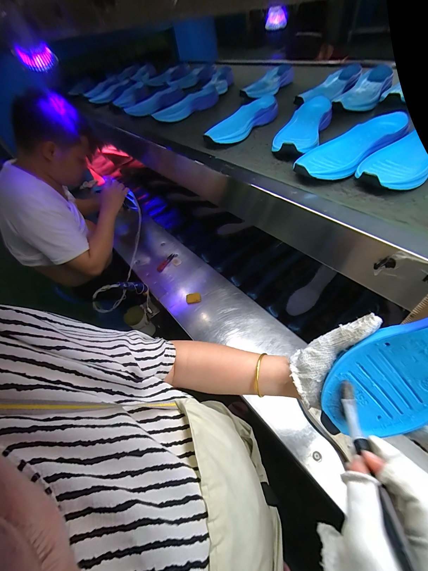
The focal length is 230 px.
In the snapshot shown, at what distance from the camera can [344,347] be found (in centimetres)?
25.8

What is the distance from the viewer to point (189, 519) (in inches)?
6.74

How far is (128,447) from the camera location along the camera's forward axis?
0.176 meters

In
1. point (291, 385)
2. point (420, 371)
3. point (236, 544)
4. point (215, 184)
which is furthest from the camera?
point (215, 184)

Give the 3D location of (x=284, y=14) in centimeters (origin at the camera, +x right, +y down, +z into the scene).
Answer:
(32.1, -123.9, 104.0)

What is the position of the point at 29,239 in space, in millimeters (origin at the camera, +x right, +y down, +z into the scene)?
(-623, -157, 769)

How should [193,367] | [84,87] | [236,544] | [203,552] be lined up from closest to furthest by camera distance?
[203,552] → [236,544] → [193,367] → [84,87]

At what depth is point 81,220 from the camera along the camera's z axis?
99.0 cm

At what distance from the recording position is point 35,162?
845 mm

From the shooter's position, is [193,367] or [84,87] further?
[84,87]

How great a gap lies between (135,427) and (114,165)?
216.9cm

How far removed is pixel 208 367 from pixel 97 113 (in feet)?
4.618

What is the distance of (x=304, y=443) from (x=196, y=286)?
56.9 cm

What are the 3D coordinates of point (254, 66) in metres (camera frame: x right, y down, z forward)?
(0.169, -0.912, 0.946)

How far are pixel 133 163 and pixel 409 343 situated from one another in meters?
2.065

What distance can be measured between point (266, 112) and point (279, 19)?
0.909 m

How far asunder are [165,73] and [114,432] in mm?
1603

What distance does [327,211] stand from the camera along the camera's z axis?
353 mm

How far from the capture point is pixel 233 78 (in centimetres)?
94.7

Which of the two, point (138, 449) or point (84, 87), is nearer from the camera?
point (138, 449)

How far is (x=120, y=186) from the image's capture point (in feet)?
3.081

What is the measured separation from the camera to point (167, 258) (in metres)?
0.983

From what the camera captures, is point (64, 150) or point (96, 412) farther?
point (64, 150)
